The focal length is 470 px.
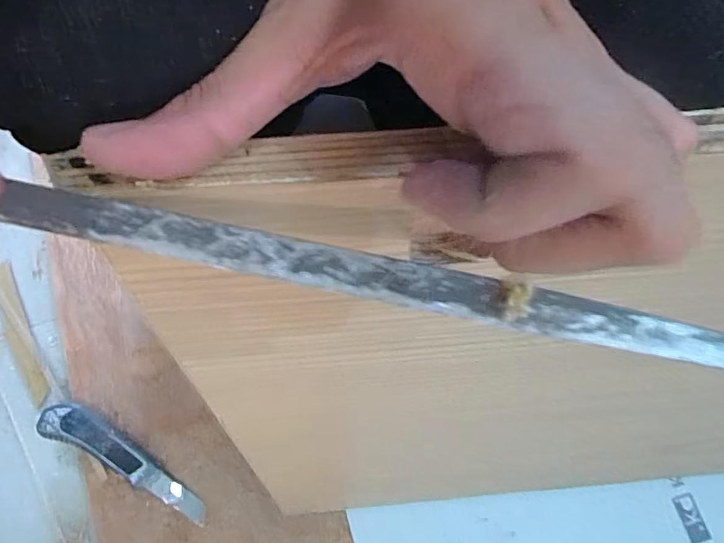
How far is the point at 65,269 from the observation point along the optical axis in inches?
19.55

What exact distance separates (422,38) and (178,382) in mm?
451

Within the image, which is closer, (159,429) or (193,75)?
(193,75)

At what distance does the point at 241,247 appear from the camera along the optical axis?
0.351 ft

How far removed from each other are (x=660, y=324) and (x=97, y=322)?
506 millimetres

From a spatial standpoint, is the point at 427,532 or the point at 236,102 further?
the point at 427,532

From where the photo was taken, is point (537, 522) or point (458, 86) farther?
point (537, 522)

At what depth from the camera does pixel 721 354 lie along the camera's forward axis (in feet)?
0.332

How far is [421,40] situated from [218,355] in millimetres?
139

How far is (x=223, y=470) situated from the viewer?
440 mm

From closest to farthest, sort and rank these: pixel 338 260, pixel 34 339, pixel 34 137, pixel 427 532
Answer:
pixel 338 260, pixel 34 137, pixel 427 532, pixel 34 339

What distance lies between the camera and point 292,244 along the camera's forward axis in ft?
0.352

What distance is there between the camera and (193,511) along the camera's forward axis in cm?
42.4

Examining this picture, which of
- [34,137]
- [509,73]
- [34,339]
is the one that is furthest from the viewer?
[34,339]

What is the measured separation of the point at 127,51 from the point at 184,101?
1.8 cm

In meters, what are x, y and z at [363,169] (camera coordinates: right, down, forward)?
(0.000, -0.026, 0.119)

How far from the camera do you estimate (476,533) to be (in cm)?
42.7

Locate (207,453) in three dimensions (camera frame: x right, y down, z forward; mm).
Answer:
(-146, 170, 444)

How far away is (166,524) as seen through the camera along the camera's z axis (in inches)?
16.70

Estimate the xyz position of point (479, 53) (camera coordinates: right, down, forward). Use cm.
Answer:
(2.0, -3.7, 8.0)

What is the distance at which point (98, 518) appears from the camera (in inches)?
16.69

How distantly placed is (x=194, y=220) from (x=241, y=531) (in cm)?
40.8

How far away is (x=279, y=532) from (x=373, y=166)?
0.411m
